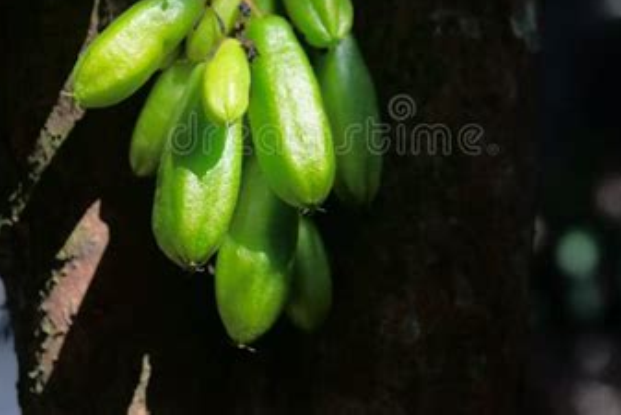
Query: I need the width of the elongated green fruit @ (196, 187). Give it in cm.
Result: 2.7
Query: what depth is the elongated green fruit @ (196, 187) at
Give it in cm.
Result: 72.8
